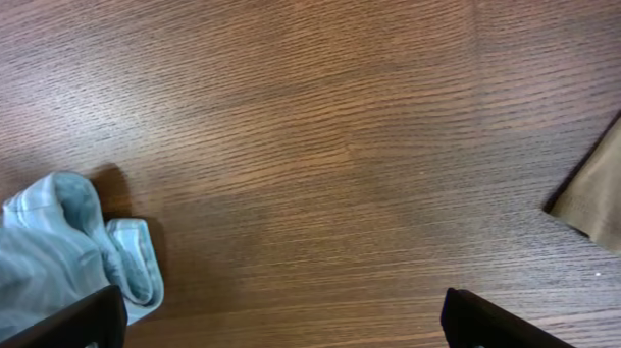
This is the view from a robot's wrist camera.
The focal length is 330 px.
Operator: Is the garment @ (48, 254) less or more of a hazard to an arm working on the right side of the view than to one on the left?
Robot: less
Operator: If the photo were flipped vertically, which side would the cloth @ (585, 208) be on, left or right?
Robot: right
